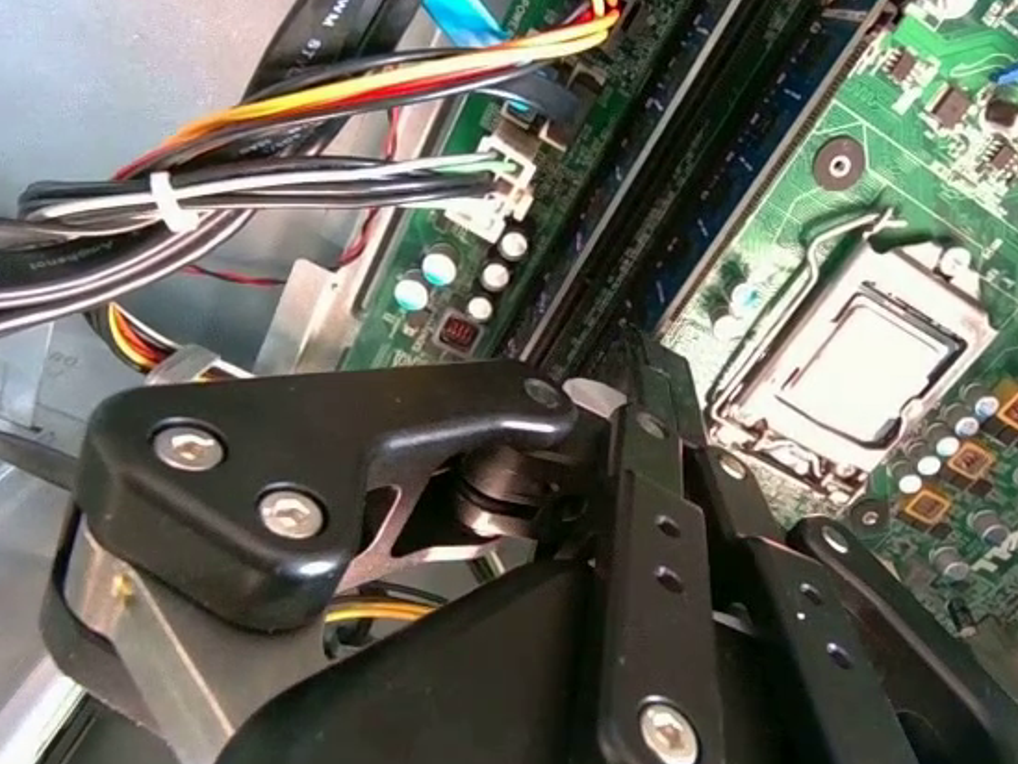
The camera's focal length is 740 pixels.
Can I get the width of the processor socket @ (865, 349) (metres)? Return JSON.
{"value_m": 0.068}
